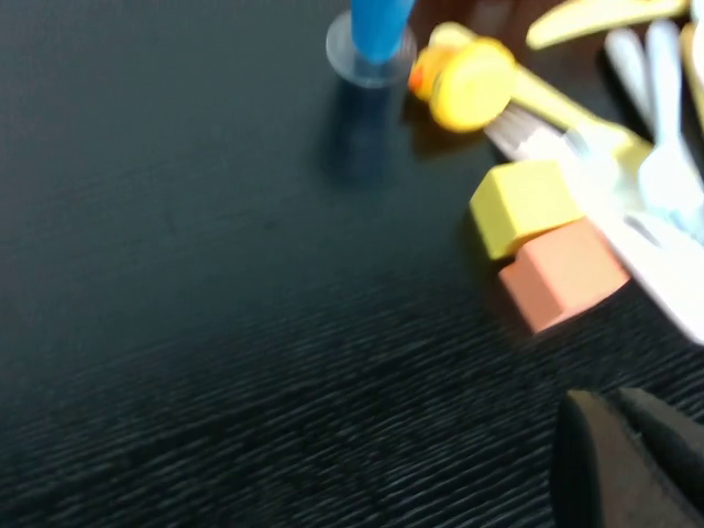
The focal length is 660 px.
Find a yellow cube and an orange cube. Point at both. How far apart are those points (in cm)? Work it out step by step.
Yellow cube: at (521, 200), depth ≈ 30.7 cm
Orange cube: at (565, 270), depth ≈ 29.7 cm
Gap in the image plane ≈ 3.6 cm
Depth gap = 30.7 - 29.7 = 1.0 cm
Distance = √(gap in the image plane² + depth gap²) = √(3.6² + 1.0²) = 3.7 cm
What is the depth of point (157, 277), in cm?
31.8
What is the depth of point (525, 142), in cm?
35.7
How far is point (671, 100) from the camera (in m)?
0.377
